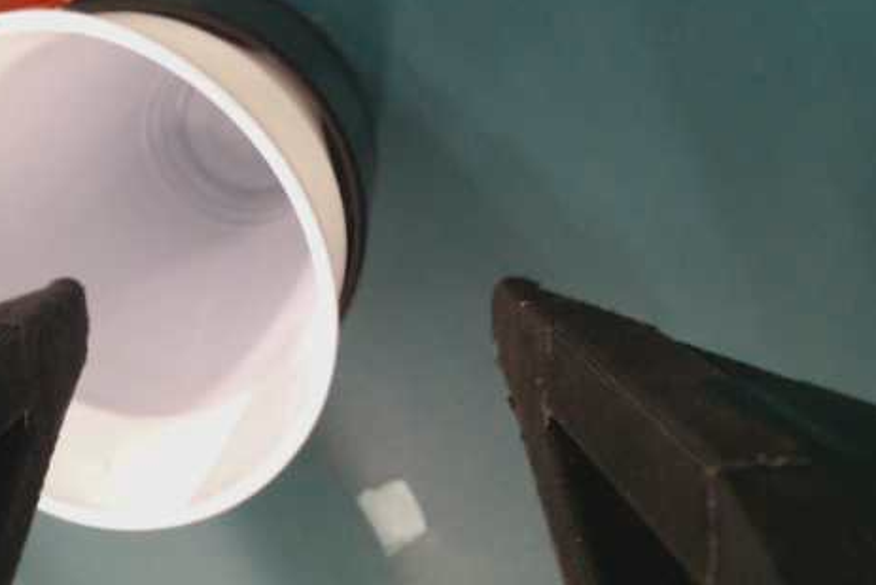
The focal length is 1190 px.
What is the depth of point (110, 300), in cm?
22.2
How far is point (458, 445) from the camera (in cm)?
27.3
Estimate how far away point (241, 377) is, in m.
0.213
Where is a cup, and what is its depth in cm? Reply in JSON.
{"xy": [150, 148], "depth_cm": 23.6}
